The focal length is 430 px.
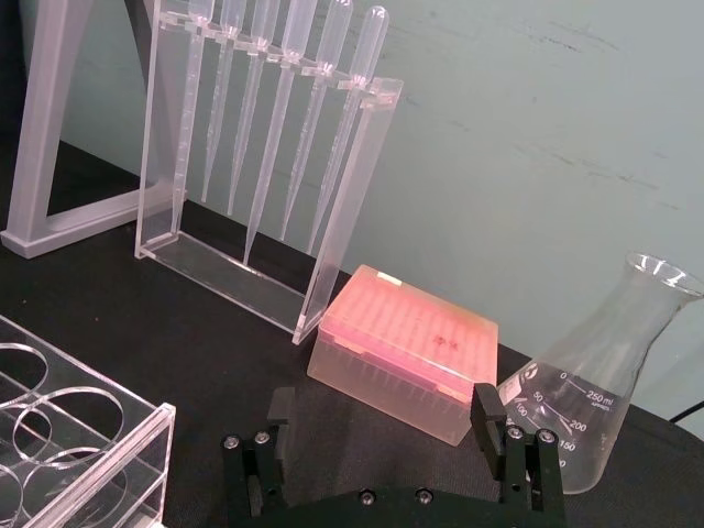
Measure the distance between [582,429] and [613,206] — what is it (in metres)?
0.468

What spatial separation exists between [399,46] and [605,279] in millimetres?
466

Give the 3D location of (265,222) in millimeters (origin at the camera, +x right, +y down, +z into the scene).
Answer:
(-157, -77, 794)

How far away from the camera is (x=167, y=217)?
0.353m

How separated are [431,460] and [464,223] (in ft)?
1.563

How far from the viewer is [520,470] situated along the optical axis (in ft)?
0.425

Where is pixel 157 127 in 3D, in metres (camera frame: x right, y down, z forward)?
(-0.136, -0.097, 0.303)

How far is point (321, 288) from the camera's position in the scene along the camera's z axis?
31.8 cm

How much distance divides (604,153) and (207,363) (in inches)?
22.91

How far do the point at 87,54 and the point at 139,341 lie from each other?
0.726m

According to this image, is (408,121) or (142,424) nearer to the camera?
(142,424)

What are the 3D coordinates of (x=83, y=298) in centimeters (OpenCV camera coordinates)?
(-18.4, 2.3, 29.5)

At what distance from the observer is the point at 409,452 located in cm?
26.9

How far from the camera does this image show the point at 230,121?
0.732m

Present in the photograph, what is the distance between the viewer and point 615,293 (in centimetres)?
25.4

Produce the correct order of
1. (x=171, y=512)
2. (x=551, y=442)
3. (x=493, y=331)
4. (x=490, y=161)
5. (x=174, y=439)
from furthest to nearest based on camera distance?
1. (x=490, y=161)
2. (x=493, y=331)
3. (x=174, y=439)
4. (x=171, y=512)
5. (x=551, y=442)

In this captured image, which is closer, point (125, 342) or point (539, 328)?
point (125, 342)

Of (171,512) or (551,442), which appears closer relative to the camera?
(551,442)

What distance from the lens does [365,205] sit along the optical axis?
717 millimetres

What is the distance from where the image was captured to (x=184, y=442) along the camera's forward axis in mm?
233

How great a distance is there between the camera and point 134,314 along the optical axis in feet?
0.977

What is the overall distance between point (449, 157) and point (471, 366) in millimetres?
447

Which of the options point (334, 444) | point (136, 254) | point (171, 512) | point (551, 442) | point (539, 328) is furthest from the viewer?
point (539, 328)
